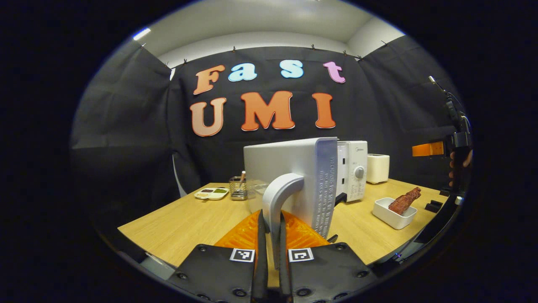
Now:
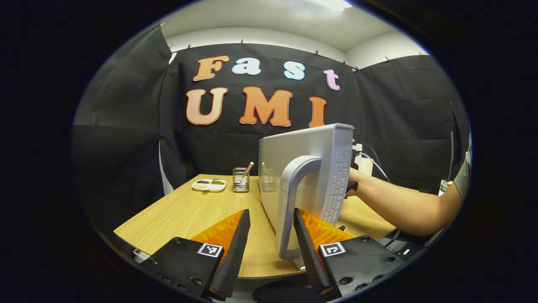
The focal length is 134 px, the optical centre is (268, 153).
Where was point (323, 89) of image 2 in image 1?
[326, 83]
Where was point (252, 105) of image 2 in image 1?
[252, 111]
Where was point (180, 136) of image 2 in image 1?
[191, 148]
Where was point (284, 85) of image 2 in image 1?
[283, 86]
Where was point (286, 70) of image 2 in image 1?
[282, 69]
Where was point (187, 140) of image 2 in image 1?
[197, 151]
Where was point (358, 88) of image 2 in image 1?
[365, 77]
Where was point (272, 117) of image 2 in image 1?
[274, 121]
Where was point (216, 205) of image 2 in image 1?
[207, 212]
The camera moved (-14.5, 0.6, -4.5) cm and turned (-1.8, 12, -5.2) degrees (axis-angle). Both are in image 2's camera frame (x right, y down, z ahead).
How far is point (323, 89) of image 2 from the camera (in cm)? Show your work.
Match in image 1: (326, 83)
Lens distortion: too large to triangulate
Depth ~ 98.1 cm
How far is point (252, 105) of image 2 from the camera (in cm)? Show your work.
Match in image 1: (252, 111)
Lens distortion: too large to triangulate
Depth ~ 87.6 cm
